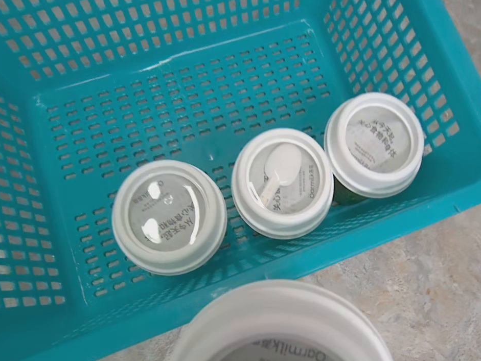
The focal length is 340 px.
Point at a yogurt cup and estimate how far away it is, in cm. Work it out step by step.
Position in the image: (168, 205)
Edges: (112, 217), (226, 217)
Size in pixels = 226 − 112 = 114 px
Actual size ≈ 6.8 cm
Distance from the camera = focal length × actual size / size in pixels = 340 × 6.8 / 114 = 20.3 cm
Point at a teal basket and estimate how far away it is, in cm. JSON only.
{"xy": [79, 45], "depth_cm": 28.0}
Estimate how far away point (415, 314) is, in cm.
29.2
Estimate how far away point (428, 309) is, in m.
0.294
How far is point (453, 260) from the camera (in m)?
0.305
